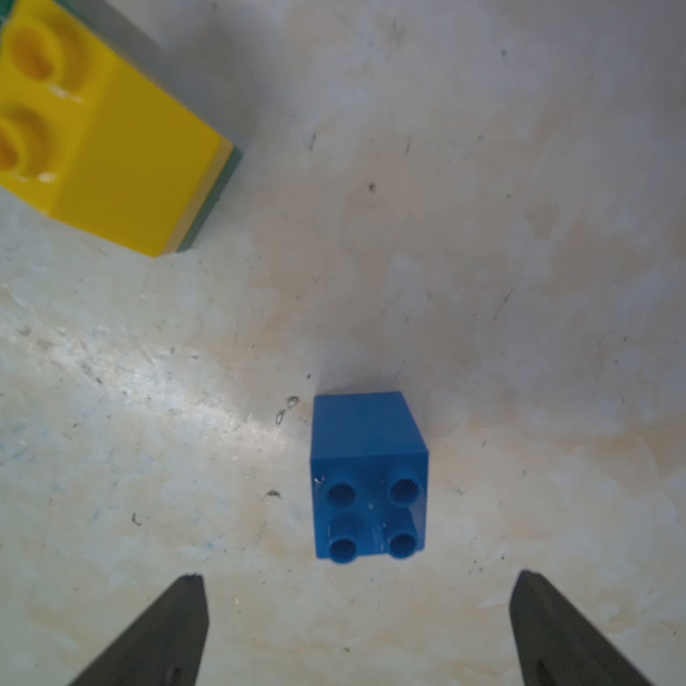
If you pan a magnifier upward starting at the photo's bottom edge, which of the yellow brick located at [82, 136] or the blue brick located at [368, 451] does it pass over first?
the blue brick
In a horizontally mirrored copy of this shot, the blue brick located at [368, 451] sits on which side of the yellow brick located at [82, 136], right or left?
left
If motion from the yellow brick located at [82, 136]'s position to the blue brick located at [368, 451]'s position continued one more equal step, would it end up to the right or left of the blue brick located at [368, 451]?
right
